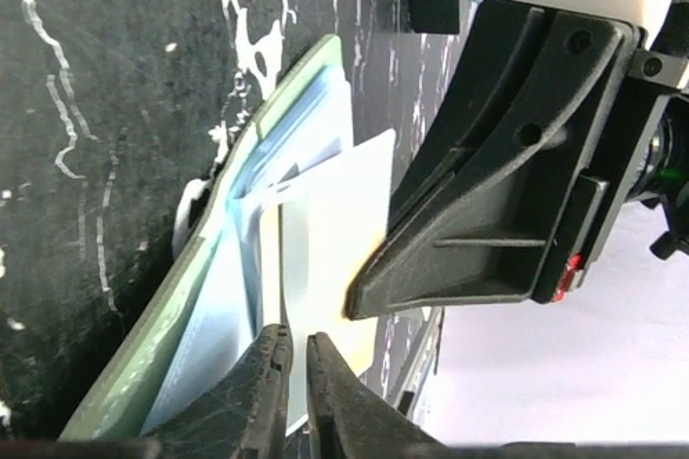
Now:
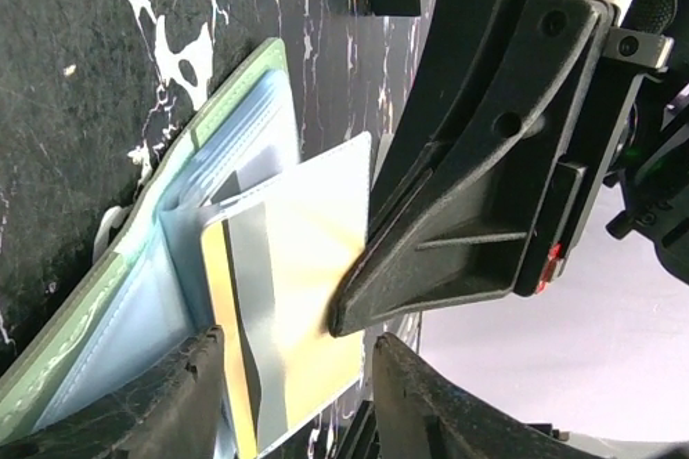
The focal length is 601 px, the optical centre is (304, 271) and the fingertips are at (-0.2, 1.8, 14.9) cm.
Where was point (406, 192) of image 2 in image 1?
[427, 192]
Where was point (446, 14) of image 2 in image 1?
[481, 31]
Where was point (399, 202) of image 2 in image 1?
[420, 200]
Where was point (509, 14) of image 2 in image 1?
[539, 33]
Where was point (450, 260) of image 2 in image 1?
[470, 262]
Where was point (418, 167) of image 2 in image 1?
[442, 170]
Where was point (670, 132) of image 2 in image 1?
out of view
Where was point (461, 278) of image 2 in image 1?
[480, 281]
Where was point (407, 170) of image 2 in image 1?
[431, 172]
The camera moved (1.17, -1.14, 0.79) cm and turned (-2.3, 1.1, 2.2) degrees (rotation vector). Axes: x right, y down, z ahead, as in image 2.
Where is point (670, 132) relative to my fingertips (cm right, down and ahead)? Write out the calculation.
Match in image 1: out of view, so can't triangulate
Depth by eye ≈ 25.1 cm
Right of the camera ≈ 15.5 cm
Down from the camera ≈ -5.9 cm
From the fingertips = (right, down, depth) − fingertips = (15.5, -5.9, 25.1) − (-0.2, 1.8, 14.9) = (15.7, -7.7, 10.2) cm
Between the fingers? no
